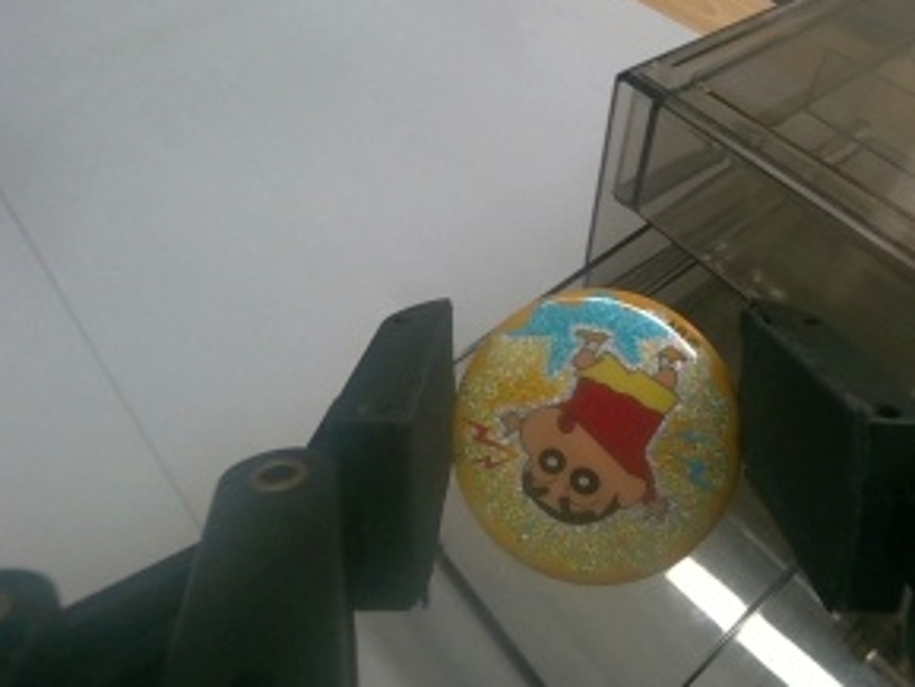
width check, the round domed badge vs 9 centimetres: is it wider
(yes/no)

No

